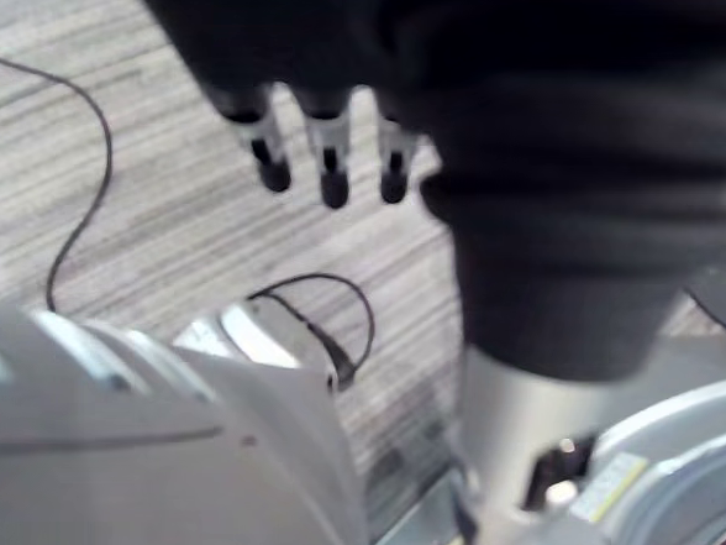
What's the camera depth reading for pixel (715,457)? 0.35 meters
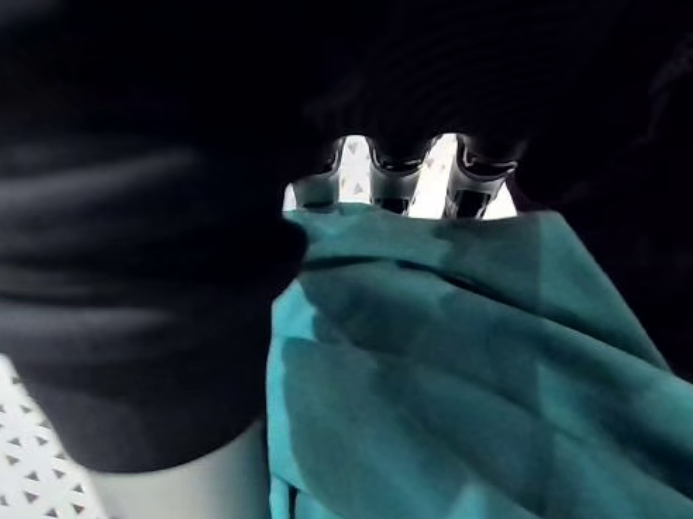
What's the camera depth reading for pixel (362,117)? 0.06 meters
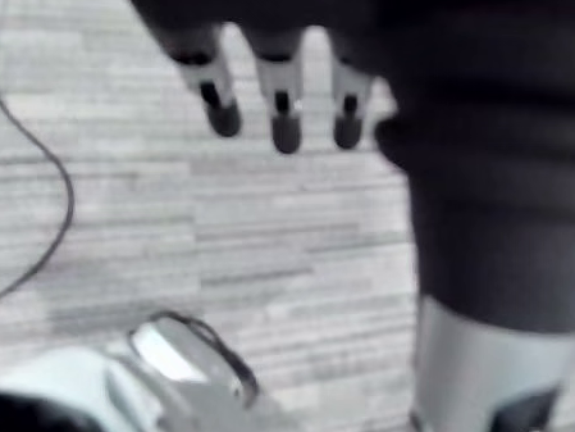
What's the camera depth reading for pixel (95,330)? 0.59 meters
